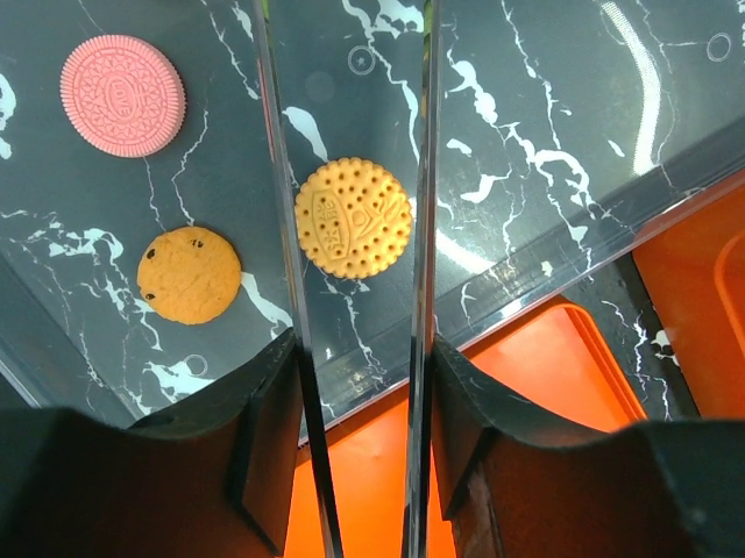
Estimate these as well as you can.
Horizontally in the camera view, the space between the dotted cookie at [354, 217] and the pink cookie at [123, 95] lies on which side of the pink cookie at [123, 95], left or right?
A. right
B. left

A. right

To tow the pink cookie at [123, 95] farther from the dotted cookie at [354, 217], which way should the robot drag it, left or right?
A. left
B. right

A. left

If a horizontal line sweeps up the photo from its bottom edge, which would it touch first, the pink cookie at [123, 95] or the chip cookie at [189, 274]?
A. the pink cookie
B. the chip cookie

B. the chip cookie

